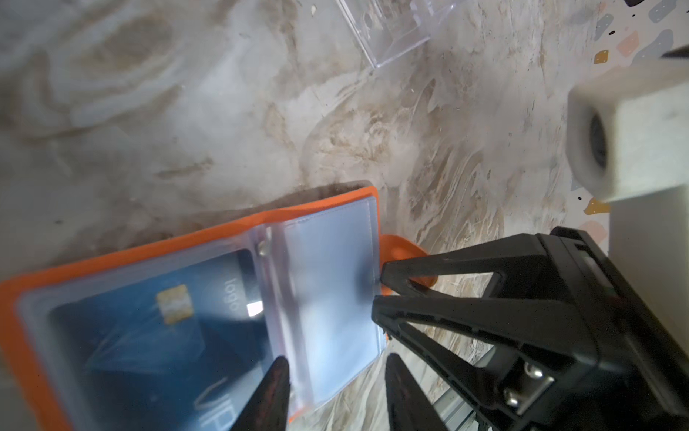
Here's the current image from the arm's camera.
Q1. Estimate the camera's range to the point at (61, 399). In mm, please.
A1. The camera is 65 millimetres from the point at (61, 399).

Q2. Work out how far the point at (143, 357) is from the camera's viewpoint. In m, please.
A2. Somewhere near 0.078 metres.

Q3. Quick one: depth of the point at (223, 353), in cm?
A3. Estimated at 9.5 centimetres.

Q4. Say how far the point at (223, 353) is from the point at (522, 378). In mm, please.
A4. Best guess: 126 millimetres.

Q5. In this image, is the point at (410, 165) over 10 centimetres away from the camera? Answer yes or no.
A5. Yes

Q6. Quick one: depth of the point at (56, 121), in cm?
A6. 6.9 centimetres, roughly.

